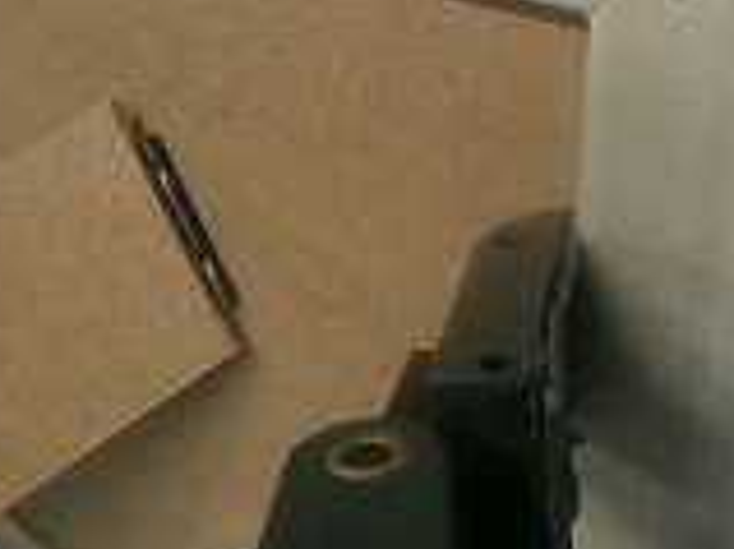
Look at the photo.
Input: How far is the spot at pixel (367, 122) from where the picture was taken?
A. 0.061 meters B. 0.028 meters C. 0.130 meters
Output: C.
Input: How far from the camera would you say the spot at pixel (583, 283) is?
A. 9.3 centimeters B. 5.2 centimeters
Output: A.
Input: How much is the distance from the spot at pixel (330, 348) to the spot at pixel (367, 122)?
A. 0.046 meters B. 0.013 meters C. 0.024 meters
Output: A.
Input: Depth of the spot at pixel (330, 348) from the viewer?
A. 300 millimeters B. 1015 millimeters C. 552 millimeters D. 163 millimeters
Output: D.
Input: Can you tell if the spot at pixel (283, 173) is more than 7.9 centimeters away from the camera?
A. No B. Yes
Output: B.
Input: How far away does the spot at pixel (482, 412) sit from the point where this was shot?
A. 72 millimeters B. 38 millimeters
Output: A.
